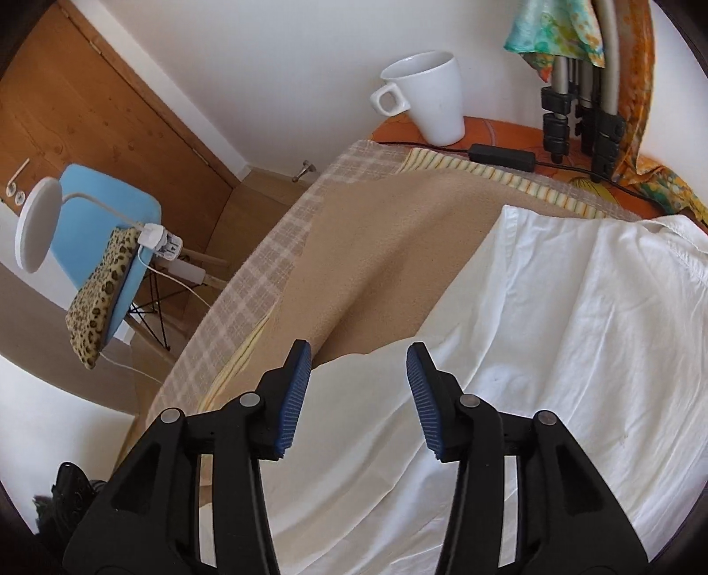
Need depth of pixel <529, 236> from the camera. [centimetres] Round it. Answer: Maybe 16 cm.
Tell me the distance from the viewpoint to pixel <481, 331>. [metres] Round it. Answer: Around 0.14 m.
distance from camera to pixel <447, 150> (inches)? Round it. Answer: It's about 10 in away.
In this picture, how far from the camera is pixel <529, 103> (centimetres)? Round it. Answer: About 20 cm from the camera.
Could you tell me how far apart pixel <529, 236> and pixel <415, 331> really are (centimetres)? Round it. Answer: About 11 cm.
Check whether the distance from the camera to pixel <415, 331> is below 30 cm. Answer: yes
